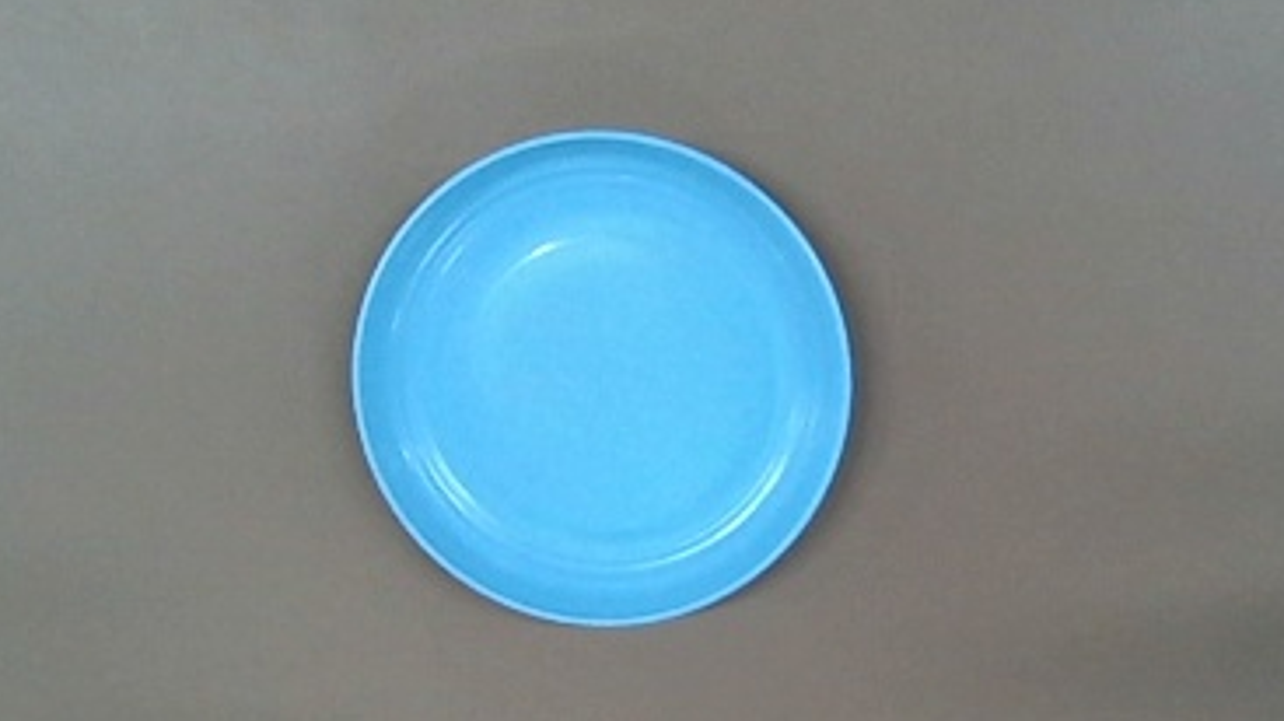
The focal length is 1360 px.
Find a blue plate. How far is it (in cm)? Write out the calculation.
Location: (603, 379)
Opposite edges: (426, 203), (778, 554)
Size in the image = √((778 - 426)² + (554 - 203)²) = 497 px
True size ≈ 20.0 cm
Depth = focal length · true size / size in the image = 1360 · 20.0 / 497 = 54.7 cm
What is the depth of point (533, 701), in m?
0.60
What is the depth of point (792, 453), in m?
0.56
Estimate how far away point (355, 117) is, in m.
0.54
